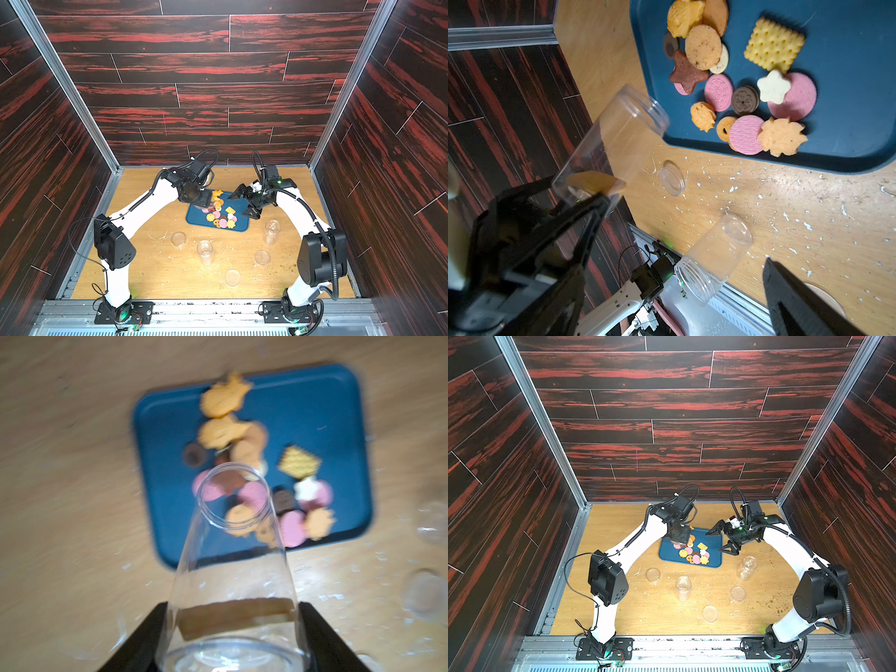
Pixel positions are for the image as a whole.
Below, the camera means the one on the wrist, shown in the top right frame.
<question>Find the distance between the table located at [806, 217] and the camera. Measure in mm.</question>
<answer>The camera is 224 mm from the table located at [806, 217].</answer>
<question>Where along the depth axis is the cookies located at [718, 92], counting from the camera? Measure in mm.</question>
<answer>237 mm from the camera.</answer>
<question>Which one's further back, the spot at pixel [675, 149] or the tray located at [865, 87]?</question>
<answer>The spot at pixel [675, 149] is deeper.</answer>
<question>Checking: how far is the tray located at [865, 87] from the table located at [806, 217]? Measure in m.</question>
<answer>About 0.139 m, straight-line.</answer>
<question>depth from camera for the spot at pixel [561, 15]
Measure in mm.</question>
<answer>Looks like 504 mm.</answer>
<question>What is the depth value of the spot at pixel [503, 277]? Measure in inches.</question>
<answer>Roughly 4.9 in.</answer>
